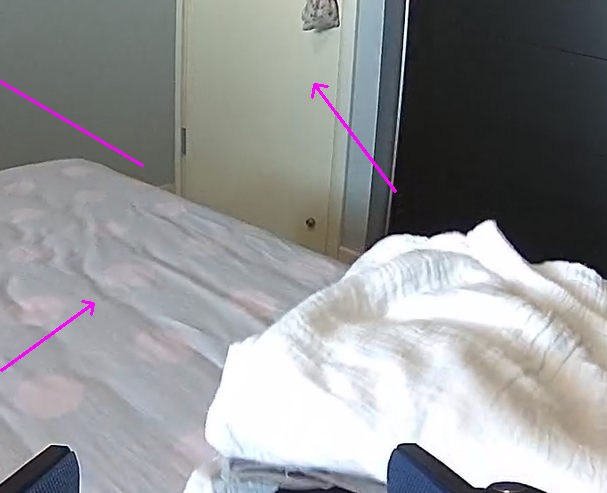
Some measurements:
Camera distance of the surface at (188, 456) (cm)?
Its depth is about 56.1 cm.
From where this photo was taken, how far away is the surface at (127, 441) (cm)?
It's about 57.0 cm away.
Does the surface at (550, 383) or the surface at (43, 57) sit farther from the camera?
The surface at (43, 57), it's more distant.
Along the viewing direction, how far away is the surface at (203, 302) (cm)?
Roughly 83.8 cm.
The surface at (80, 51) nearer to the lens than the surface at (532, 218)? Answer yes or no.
no
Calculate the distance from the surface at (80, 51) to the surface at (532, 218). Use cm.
The distance is about 161.0 cm.
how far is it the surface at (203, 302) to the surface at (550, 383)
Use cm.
58.4 cm
